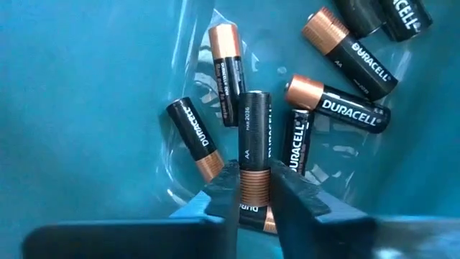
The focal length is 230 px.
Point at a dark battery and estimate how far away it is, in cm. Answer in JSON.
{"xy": [410, 21], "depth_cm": 9.7}
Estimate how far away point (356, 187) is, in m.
0.122
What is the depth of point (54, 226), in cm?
3.4
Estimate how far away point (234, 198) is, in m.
0.073
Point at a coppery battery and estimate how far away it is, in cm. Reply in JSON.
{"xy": [182, 112], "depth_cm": 11.9}
